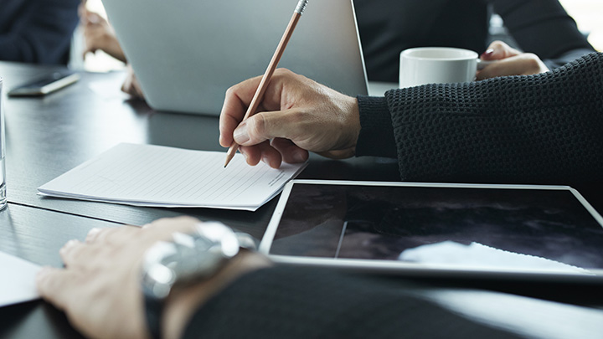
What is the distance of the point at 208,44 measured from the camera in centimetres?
86

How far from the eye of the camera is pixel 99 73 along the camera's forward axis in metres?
1.34

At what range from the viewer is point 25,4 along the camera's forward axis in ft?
7.28

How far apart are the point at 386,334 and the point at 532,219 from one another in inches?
10.8

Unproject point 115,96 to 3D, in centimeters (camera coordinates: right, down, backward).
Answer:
(-41, -16, -114)

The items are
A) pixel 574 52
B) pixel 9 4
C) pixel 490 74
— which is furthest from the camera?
pixel 9 4

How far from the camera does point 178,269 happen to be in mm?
364

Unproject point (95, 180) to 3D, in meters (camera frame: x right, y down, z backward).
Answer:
(-0.27, 0.01, -0.68)

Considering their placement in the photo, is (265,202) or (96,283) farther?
(265,202)

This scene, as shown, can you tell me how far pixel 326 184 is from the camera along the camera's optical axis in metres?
0.64

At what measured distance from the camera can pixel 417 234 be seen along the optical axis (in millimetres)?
494

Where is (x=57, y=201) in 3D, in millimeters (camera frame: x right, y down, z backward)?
(-303, 39, -640)

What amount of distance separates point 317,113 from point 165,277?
0.39 meters

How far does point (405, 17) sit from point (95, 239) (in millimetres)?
1113

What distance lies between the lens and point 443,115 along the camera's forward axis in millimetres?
675

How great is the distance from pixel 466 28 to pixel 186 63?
854 mm

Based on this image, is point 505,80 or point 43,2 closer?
point 505,80

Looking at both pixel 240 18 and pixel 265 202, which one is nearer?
pixel 265 202

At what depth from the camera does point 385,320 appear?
1.09 feet

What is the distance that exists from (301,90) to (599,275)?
43 cm

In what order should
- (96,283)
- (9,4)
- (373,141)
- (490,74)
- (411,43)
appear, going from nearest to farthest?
(96,283), (373,141), (490,74), (411,43), (9,4)

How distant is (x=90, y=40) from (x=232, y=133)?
0.86m

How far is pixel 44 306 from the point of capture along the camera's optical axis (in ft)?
1.40
